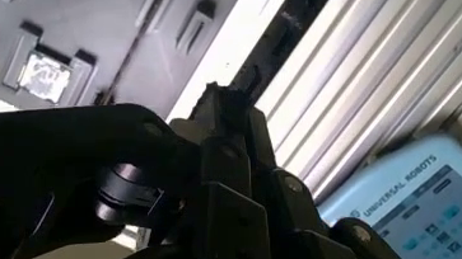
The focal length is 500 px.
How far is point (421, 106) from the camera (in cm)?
43.6
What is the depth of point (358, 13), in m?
0.40
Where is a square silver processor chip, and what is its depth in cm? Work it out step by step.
Location: (46, 76)
Endpoints: (23, 66), (65, 87)
Size in the image = sqrt((65 - 23)^2 + (87 - 66)^2) = 47 px
Real size ≈ 3.7 cm
Distance = focal length * real size / size in the image = 500 * 3.7 / 47 = 39.4 cm
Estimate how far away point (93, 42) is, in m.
0.41
